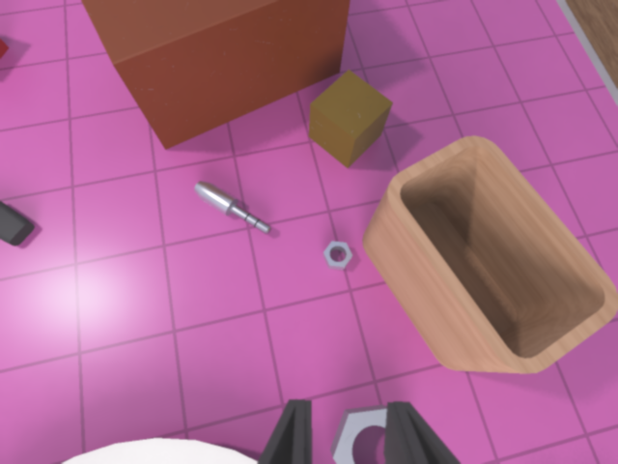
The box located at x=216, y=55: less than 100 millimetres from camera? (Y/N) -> N
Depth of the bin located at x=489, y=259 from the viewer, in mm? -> 238 millimetres
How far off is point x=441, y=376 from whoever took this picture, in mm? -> 228 millimetres
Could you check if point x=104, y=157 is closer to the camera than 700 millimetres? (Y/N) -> Y
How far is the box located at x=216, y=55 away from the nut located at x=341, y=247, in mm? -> 137 millimetres
